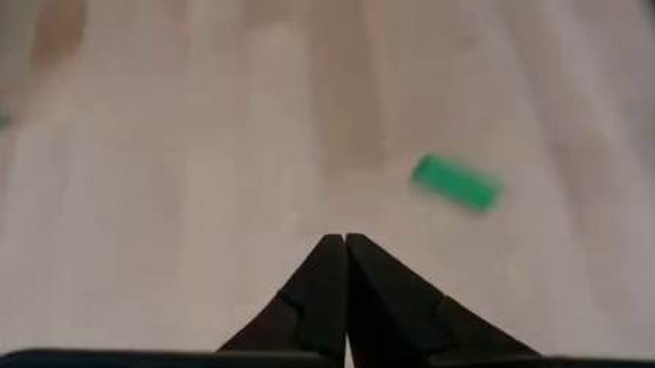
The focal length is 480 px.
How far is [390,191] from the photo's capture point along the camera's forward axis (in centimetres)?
30.8

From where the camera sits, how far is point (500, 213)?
0.297 meters

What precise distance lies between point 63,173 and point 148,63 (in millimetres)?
107

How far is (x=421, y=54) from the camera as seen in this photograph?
1.131 feet

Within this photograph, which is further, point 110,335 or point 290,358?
point 110,335

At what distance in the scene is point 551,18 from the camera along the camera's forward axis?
34.7 centimetres

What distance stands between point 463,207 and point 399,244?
4.6 cm

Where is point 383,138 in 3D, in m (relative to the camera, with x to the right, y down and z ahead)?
(0.036, -0.030, 0.322)

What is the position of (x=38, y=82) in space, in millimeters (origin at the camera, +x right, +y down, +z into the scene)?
(-237, -83, 368)

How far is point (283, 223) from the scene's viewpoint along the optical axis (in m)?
0.306

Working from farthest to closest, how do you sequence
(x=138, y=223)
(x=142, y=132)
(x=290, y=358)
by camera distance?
1. (x=142, y=132)
2. (x=138, y=223)
3. (x=290, y=358)

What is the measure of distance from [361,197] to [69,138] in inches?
8.86

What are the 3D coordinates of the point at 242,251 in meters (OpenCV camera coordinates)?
(-0.055, 0.043, 0.301)

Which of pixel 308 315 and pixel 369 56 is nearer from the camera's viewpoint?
pixel 308 315

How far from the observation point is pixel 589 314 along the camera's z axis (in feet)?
0.893

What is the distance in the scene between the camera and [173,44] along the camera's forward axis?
36.9 cm

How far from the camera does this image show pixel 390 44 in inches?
13.79

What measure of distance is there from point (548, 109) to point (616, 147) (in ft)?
0.147

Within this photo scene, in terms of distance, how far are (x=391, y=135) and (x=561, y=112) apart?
0.109 m

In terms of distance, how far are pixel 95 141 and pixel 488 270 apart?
0.285 m

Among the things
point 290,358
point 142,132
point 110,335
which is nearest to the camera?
point 290,358

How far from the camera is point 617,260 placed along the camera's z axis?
0.925 ft

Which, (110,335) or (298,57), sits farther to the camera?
(298,57)
